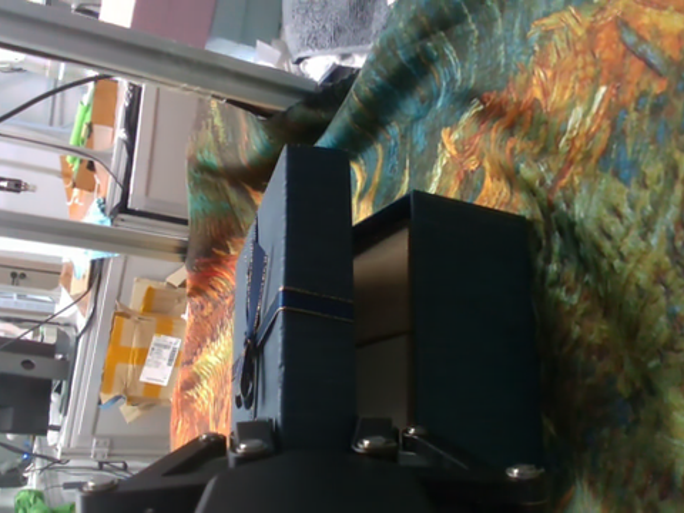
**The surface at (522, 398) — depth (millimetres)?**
Along the camera's viewing axis, the surface at (522, 398) is 307 mm out.

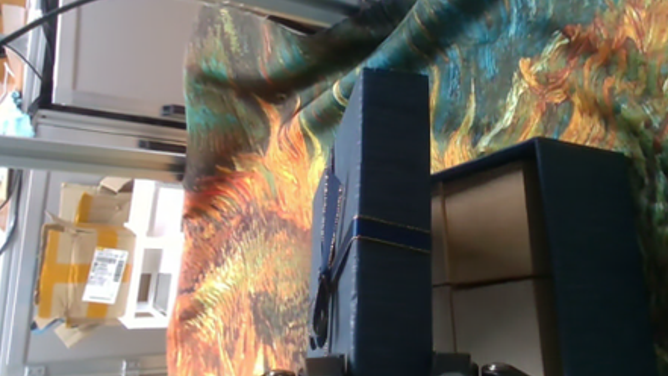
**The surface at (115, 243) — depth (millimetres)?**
Along the camera's viewing axis, the surface at (115, 243) is 1715 mm out.

